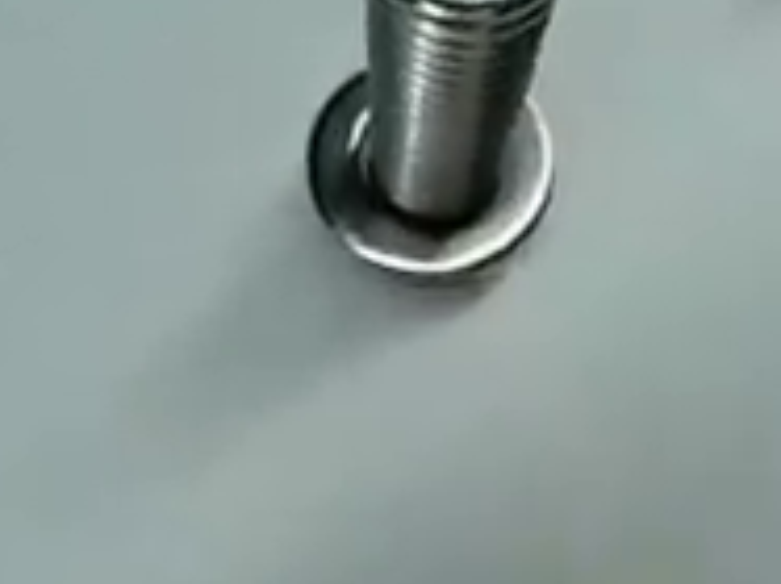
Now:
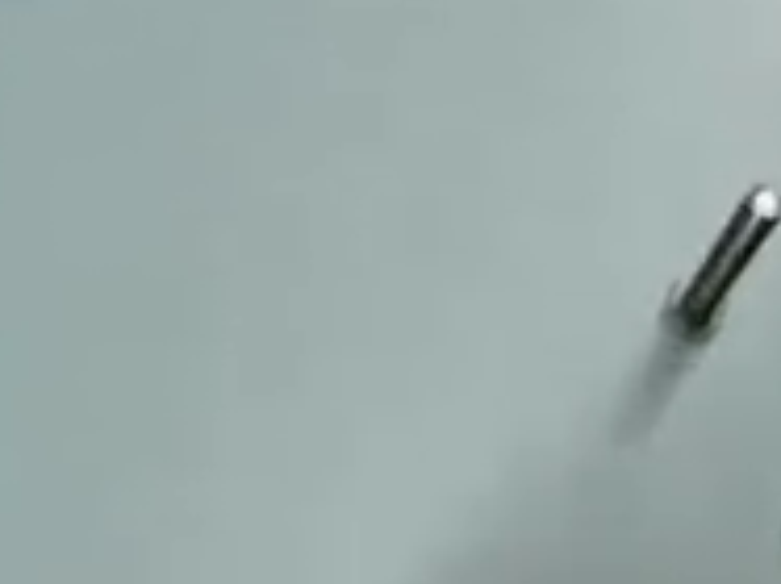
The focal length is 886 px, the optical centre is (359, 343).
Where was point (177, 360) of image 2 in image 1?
out of view
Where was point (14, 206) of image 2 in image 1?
out of view
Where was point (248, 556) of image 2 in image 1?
[277, 20]
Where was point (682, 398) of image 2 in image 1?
out of view
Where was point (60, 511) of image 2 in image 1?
out of view
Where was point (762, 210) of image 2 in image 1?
out of view
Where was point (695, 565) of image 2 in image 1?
out of view
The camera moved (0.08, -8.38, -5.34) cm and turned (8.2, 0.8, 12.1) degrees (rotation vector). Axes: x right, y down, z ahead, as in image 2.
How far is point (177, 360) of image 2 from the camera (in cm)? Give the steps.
Same point in image 1: out of view, so can't triangulate
Estimated depth: about 23.1 cm
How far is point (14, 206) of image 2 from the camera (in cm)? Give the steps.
Same point in image 1: out of view, so can't triangulate
Estimated depth: about 25.2 cm
